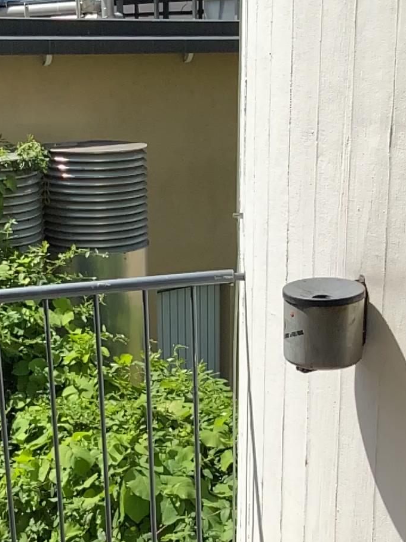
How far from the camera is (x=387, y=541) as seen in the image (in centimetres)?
183

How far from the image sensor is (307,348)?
5.84ft

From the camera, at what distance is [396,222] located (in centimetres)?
173

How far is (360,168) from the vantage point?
1.80 metres

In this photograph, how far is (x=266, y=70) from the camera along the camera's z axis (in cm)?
211

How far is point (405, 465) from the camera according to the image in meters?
1.78

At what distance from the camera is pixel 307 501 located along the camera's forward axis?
2102 millimetres

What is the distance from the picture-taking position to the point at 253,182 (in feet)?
7.23
